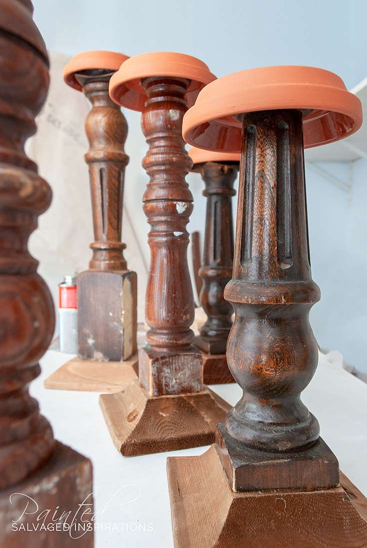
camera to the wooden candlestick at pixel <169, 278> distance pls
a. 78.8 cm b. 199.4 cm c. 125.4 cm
a. 78.8 cm
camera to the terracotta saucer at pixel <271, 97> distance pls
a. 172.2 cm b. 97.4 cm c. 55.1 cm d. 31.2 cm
c. 55.1 cm
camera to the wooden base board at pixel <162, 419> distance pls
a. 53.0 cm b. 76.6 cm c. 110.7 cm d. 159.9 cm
b. 76.6 cm
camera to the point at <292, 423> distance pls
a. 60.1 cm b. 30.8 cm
a. 60.1 cm
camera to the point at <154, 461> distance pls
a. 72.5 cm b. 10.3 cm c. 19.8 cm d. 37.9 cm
a. 72.5 cm
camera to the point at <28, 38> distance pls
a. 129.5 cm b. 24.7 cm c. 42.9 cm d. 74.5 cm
c. 42.9 cm
